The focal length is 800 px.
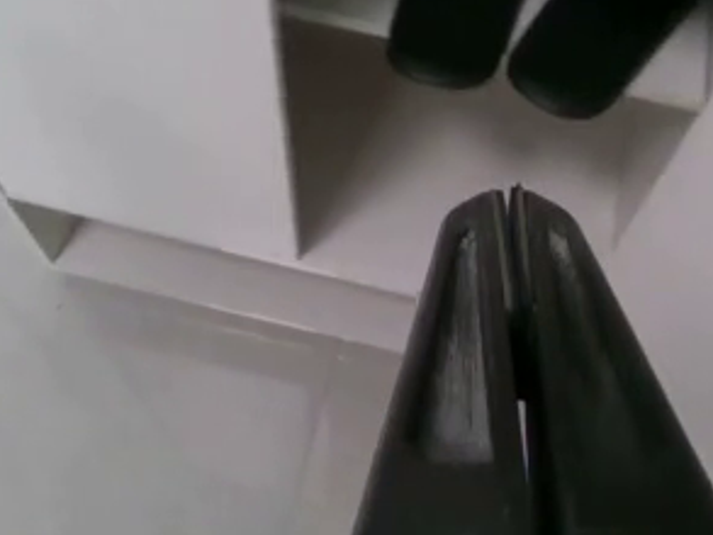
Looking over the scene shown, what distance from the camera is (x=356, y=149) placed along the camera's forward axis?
76.5 centimetres

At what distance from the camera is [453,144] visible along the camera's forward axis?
75.2 cm

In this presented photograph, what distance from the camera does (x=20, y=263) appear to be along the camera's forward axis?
3.066ft

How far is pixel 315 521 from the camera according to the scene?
841mm

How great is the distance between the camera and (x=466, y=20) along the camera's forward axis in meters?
0.545

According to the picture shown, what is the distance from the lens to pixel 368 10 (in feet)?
1.803

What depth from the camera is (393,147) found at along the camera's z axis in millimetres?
761
